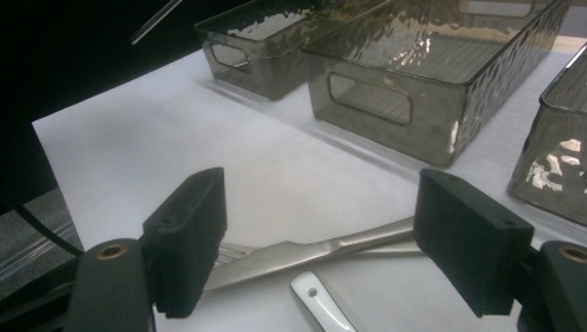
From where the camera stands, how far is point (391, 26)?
0.37 metres

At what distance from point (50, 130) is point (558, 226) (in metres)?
0.57

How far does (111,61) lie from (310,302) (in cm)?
121.4

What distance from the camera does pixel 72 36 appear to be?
1.00 metres

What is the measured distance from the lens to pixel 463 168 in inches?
9.52

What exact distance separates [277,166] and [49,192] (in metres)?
1.58

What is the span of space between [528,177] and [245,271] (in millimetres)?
194

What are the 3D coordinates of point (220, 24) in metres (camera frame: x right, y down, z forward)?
(-0.105, -0.207, 0.438)

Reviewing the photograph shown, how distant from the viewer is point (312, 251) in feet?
0.64

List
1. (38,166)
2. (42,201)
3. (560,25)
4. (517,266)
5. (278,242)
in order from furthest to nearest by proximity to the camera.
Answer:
(42,201)
(38,166)
(560,25)
(278,242)
(517,266)

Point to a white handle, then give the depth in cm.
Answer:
[321, 303], 17.2 cm

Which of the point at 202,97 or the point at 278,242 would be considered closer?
the point at 278,242

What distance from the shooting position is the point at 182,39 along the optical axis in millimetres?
1132

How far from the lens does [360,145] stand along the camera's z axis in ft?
0.93

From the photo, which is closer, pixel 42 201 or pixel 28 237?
pixel 28 237

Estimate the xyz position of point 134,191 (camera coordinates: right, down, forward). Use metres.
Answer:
(-0.155, 0.025, 0.294)

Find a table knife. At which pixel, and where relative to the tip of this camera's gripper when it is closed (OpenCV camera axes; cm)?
(312,251), offset (0.4, 4.9, 8.3)

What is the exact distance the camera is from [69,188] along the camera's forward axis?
31.6cm

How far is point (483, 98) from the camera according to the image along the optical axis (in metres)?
0.23
